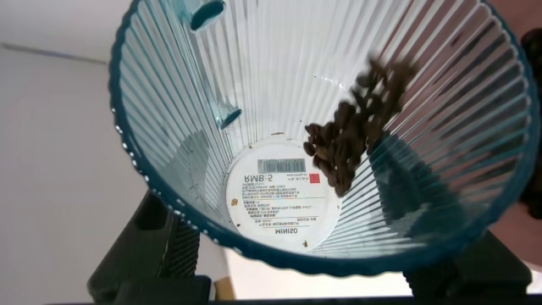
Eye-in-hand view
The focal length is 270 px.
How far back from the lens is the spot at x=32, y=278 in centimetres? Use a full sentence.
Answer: The spot at x=32, y=278 sits 31.6 cm from the camera.
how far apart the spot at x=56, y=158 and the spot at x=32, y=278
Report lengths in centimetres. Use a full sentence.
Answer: The actual distance between the spot at x=56, y=158 and the spot at x=32, y=278 is close to 15.5 cm.
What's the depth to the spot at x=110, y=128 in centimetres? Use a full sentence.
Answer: The distance from the camera to the spot at x=110, y=128 comes out to 43.2 cm.
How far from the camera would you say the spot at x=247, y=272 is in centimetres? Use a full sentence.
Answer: The camera sees the spot at x=247, y=272 at a depth of 40.0 cm.
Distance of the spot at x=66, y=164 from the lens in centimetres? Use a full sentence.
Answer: The spot at x=66, y=164 has a depth from the camera of 38.2 cm.
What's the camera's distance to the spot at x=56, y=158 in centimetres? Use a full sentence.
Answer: The spot at x=56, y=158 sits 38.2 cm from the camera.
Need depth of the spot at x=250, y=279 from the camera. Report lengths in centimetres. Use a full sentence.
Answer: Seen from the camera, the spot at x=250, y=279 lies at a depth of 39.6 cm.
